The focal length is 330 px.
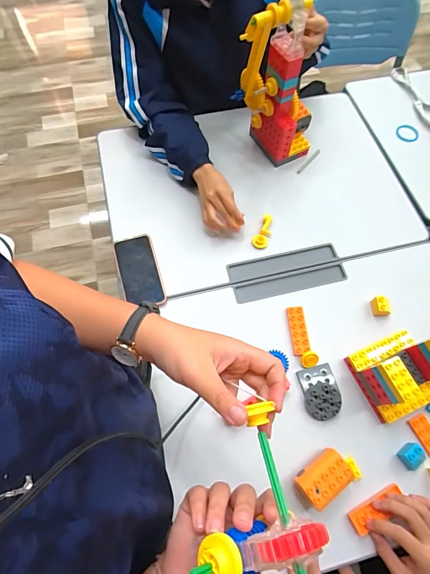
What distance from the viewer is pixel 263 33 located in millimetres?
538

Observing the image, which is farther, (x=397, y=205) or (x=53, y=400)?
(x=397, y=205)

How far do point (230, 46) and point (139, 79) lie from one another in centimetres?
21.3

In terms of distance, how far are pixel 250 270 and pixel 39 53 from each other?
2076 mm

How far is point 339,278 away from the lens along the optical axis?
0.688m

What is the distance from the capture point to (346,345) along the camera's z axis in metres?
0.641

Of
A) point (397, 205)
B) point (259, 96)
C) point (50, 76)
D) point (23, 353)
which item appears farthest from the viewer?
point (50, 76)

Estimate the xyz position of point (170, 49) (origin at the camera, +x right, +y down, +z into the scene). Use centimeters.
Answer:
(-9.4, -50.5, 71.2)

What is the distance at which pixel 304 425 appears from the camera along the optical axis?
0.594 metres

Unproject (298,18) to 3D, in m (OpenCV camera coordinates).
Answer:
(0.131, -0.423, 0.527)

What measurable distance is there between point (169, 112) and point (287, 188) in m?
0.319

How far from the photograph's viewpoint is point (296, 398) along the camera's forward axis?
608 mm

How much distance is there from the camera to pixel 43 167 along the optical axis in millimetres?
1533

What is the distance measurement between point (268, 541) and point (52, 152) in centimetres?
175.8

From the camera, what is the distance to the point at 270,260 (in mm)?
708

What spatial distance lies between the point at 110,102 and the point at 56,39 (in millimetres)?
567

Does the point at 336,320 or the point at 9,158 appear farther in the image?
the point at 9,158

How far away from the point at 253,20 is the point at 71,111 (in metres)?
1.410

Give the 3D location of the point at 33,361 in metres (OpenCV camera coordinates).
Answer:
(-0.105, 0.043, 0.194)

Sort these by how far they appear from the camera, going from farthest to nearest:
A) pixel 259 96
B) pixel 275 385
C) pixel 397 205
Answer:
pixel 397 205 > pixel 259 96 > pixel 275 385

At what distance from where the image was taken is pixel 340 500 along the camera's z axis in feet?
1.790

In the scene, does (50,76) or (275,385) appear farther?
(50,76)

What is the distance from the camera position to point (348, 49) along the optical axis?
1056mm
